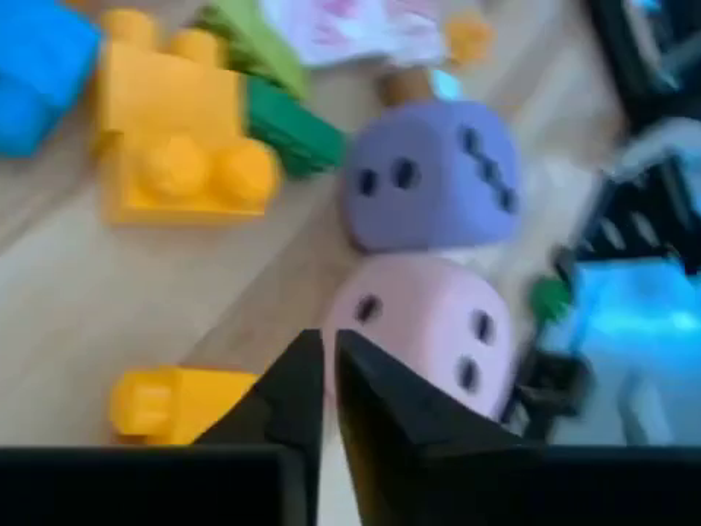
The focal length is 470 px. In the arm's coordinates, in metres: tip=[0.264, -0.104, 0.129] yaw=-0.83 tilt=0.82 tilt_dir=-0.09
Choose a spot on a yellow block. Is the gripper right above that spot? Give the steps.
Yellow block: pixel (171, 405)
Where the gripper would land: (129, 347)
Gap right in the picture ≈ 0.007 m
Gap up in the picture ≈ -0.022 m
Picture right, in the arm's axes = (cos(yaw), sin(yaw)) = (cos(-0.83), sin(-0.83)) = (0.675, -0.738)
Picture up, in the arm's axes = (-sin(yaw), cos(yaw)) = (0.738, 0.675)
Move = gap right · picture right + gap up · picture up = 0.007 · (0.675, -0.738) + (-0.022) · (0.738, 0.675) = (-0.012, -0.020) m
New position = tip + move = (0.264, -0.104) + (-0.012, -0.020) = (0.252, -0.124) m
Length of the move = √((-0.012)² + (-0.020)²) = 0.023 m
Lined up (within 0.02 m)? 0.023 ≥ 0.02, so no
